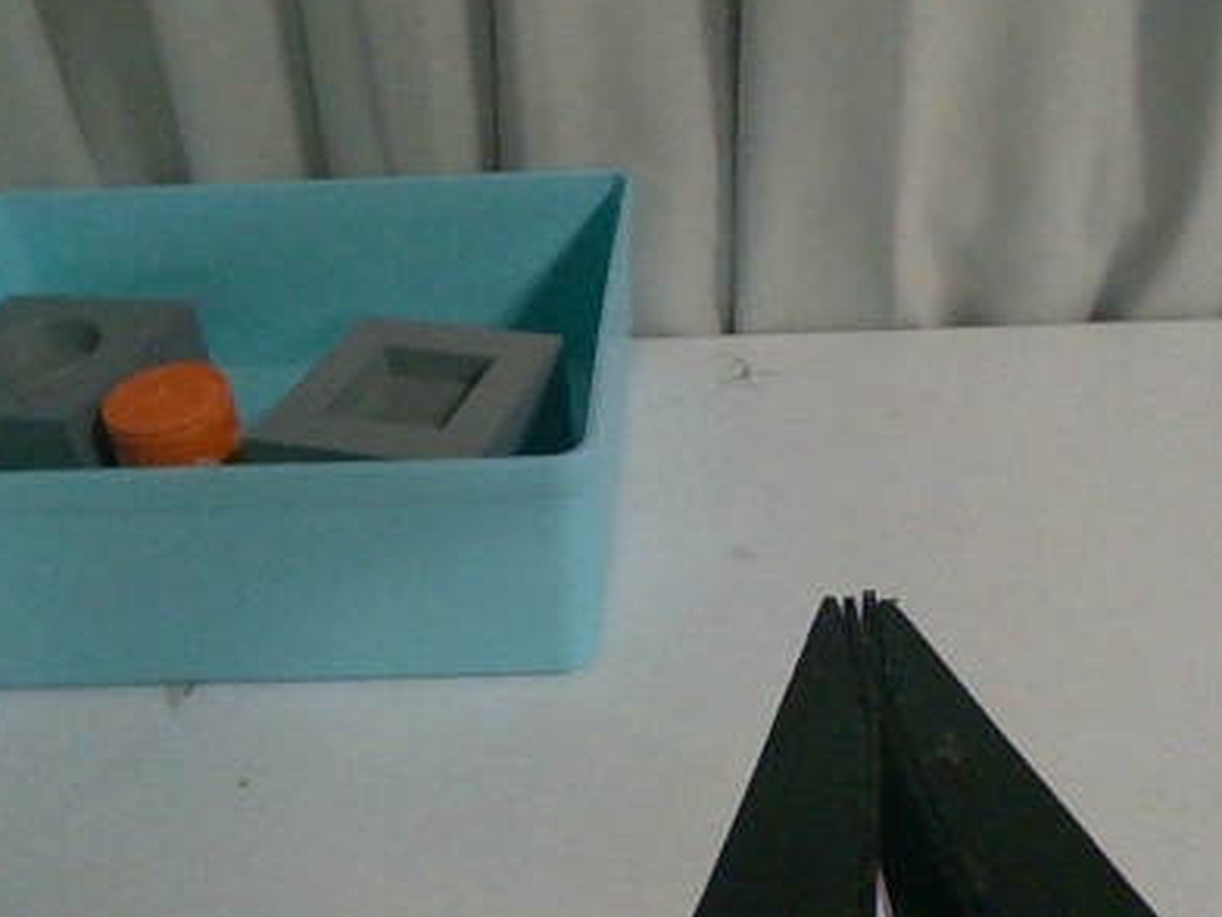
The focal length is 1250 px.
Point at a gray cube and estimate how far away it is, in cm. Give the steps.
Location: (406, 388)
Edges: (290, 390), (545, 386)
Size in the image = √((545 − 290)² + (390 − 386)²) = 255 px
Actual size ≈ 9.6 cm
Distance from the camera = focal length × actual size ÷ size in the image = 1250 × 9.6 ÷ 255 = 47.1 cm
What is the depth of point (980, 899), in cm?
6.7
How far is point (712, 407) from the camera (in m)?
0.601
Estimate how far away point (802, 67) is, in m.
0.566
